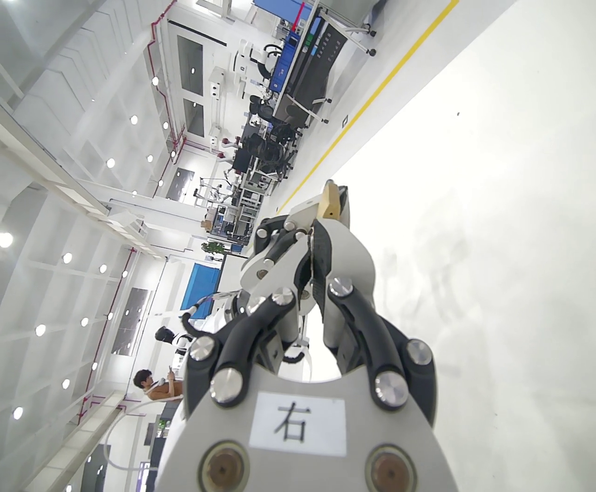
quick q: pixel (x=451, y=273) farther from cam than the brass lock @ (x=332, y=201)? yes
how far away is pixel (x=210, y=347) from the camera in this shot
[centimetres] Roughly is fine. Estimated at 8 cm.
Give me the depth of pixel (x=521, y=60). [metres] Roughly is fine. About 0.23 m.
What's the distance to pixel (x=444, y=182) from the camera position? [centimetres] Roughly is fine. Somewhere near 30 cm.
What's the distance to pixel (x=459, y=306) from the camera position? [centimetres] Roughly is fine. Close to 24 cm.
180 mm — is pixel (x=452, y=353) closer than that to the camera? no
